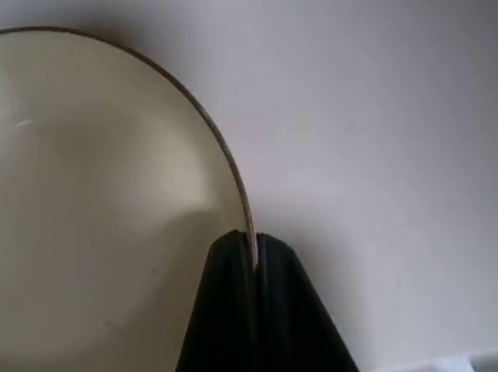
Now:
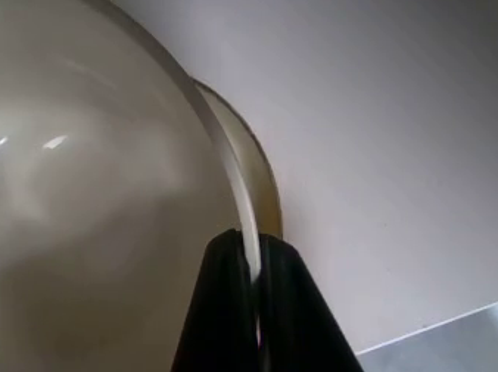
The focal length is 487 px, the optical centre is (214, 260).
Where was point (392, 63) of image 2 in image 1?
[433, 36]
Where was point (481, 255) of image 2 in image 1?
out of view
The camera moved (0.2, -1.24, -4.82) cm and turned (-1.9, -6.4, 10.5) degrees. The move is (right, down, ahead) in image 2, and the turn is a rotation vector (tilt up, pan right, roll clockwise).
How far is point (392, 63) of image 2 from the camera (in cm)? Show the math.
Same point in image 1: (433, 36)
Lens distortion: small
Without the rotation = (433, 36) rotated by (1.9, 6.4, -10.5) degrees = (456, -41)
Parallax in y = -41 − 63 = -104 px
Pixels from centre = -41 − 260 = -301 px
Depth = (focal length × move down − pixels from centre × move ahead) / parallax = (487 × (-1.24) − (-301) × (-4.82)) / (-104) = (-603.88 − 1450.82) / (-104) = -2054.7 / (-104) = 19.8 cm
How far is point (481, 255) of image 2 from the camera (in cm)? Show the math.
Same point in image 1: out of view, so can't triangulate
Depth by eye ≈ 18.6 cm
